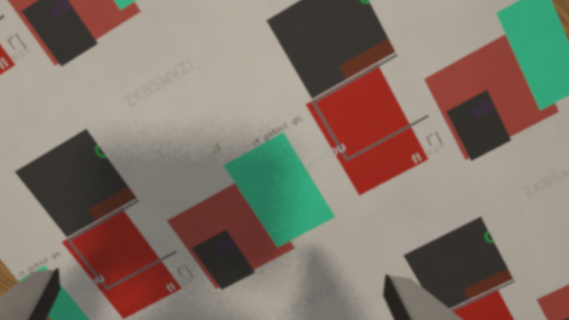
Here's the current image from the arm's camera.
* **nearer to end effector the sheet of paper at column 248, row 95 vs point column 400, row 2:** sheet of paper
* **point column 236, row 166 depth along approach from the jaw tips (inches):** 2.9
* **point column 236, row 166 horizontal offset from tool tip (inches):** 0.2 to the right
